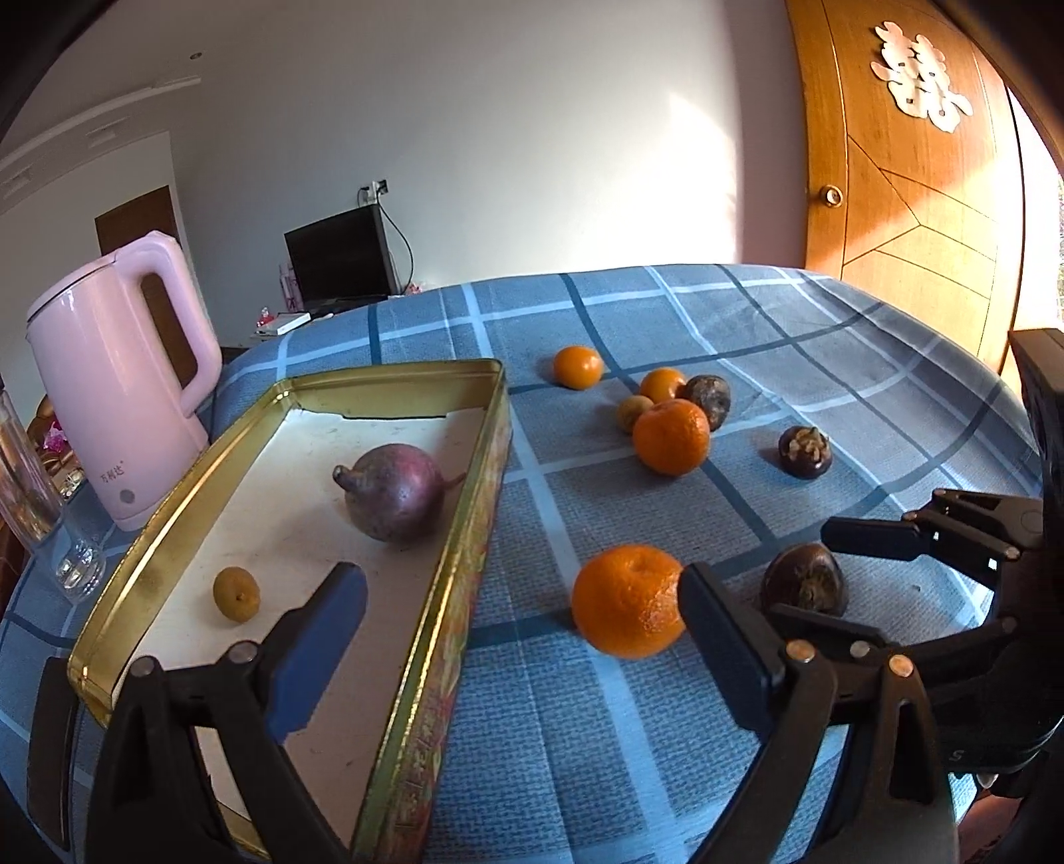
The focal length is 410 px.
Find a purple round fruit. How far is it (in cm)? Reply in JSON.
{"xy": [393, 492], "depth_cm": 17.9}
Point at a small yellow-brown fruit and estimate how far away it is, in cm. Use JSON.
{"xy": [237, 593], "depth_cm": 15.8}
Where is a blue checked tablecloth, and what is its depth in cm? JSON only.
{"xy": [665, 732], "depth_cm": 11.8}
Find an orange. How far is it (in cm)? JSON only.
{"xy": [629, 600], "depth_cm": 13.1}
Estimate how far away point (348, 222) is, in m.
1.48
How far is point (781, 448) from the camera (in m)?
0.22
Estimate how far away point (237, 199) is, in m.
1.94
